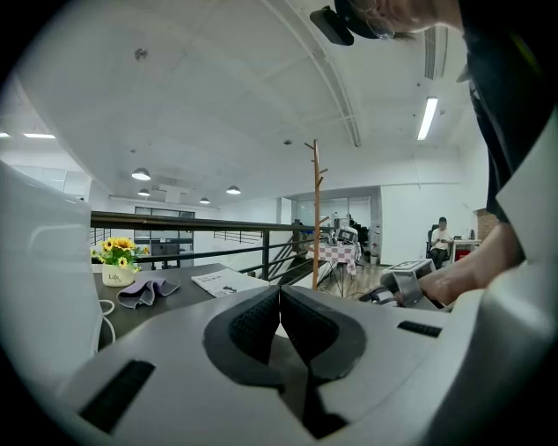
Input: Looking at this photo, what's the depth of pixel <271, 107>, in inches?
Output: 94.1 inches
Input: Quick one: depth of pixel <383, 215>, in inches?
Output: 118.3 inches
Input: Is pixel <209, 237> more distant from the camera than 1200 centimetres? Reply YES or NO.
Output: NO
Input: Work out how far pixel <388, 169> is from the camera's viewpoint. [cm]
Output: 284.8 centimetres
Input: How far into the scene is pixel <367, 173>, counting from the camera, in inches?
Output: 125.3 inches
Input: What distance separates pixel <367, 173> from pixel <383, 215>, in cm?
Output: 122.8 centimetres
